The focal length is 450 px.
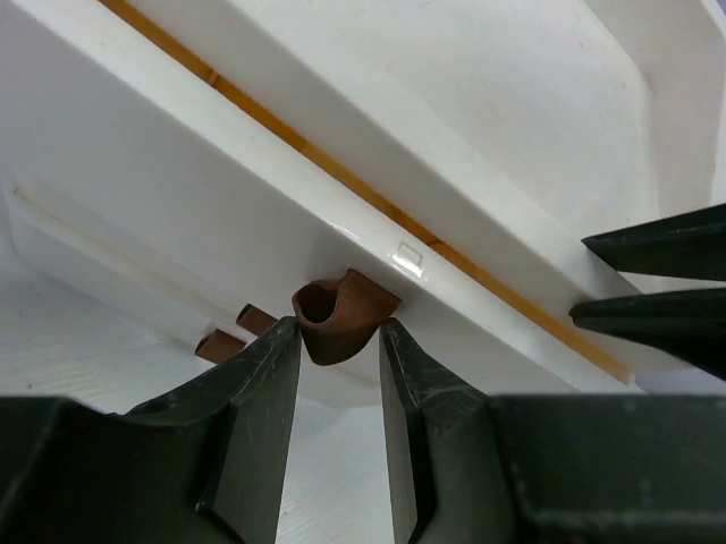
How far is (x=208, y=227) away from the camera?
5.55 inches

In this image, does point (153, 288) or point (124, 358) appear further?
point (124, 358)

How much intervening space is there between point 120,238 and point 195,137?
104 millimetres

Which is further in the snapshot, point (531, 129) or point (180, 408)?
point (531, 129)

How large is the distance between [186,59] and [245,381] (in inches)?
3.07

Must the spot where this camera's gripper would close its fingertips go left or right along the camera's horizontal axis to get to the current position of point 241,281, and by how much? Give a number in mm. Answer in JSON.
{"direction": "left", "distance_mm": 37}

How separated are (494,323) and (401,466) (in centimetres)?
7.1

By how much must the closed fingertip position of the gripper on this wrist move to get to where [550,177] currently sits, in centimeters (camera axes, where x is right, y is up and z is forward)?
(8.0, 5.5, 2.0)

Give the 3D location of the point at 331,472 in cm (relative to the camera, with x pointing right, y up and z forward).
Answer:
(-1.7, -14.8, 33.6)

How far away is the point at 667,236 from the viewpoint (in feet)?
0.427

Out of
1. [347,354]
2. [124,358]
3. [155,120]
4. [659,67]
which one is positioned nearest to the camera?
[155,120]

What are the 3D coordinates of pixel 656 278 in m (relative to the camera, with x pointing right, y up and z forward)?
(0.119, -0.001, 0.174)

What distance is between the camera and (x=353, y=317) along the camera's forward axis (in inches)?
5.22

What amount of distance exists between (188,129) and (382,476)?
1.078ft

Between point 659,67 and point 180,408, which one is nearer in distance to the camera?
point 180,408

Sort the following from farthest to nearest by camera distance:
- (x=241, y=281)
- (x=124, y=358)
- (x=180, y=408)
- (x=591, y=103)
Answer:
(x=124, y=358) > (x=591, y=103) > (x=241, y=281) > (x=180, y=408)

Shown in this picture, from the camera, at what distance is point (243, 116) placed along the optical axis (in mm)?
110

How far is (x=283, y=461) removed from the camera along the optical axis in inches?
4.86

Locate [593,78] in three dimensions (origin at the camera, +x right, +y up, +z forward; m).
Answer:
(0.112, 0.093, 0.207)

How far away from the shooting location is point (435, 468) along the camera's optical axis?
0.053 metres

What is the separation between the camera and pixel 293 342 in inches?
5.36

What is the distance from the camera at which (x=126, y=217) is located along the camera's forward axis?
0.509ft

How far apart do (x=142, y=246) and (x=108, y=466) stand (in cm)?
16.0

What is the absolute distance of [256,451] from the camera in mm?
91

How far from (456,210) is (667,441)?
0.099 meters

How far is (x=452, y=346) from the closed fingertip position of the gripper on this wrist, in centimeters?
4.1

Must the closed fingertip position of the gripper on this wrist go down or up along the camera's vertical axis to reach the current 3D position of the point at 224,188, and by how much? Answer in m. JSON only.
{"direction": "up", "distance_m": 0.040}
